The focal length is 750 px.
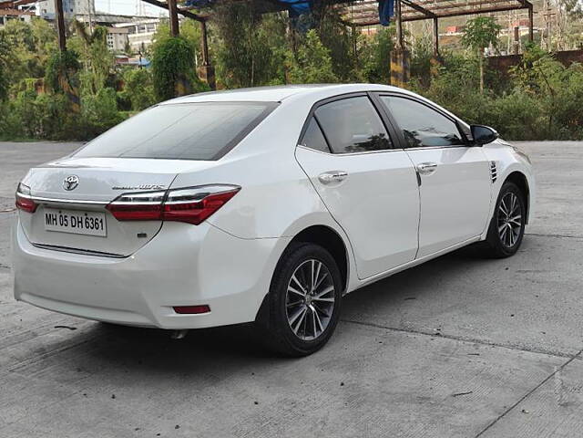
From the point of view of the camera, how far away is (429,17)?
109ft

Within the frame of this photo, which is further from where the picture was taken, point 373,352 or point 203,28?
point 203,28

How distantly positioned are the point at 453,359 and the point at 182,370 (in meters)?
1.53

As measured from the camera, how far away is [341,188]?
15.0ft

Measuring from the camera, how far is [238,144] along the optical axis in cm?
423

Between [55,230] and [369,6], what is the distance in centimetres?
3112

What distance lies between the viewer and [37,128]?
3011cm

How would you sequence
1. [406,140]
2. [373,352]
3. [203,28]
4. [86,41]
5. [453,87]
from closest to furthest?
[373,352], [406,140], [453,87], [203,28], [86,41]

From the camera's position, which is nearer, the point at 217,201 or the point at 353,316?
the point at 217,201

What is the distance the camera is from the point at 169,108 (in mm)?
5125

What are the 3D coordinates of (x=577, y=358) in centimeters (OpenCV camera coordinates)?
(158, 77, 416)

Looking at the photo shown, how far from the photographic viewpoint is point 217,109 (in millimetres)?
4793

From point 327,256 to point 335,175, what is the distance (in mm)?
492

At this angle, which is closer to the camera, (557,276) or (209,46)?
(557,276)

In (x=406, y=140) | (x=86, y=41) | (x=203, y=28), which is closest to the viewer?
(x=406, y=140)

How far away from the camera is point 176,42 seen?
2461cm

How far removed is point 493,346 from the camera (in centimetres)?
442

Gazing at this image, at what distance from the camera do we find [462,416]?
3.52m

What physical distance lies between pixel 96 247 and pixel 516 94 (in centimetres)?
1672

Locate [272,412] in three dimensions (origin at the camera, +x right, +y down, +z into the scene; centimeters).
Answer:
(-9, 94, 367)

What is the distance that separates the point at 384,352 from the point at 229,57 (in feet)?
90.2

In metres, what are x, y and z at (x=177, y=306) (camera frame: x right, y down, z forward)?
(-0.58, 0.44, 3.85)

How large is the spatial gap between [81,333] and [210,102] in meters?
1.77
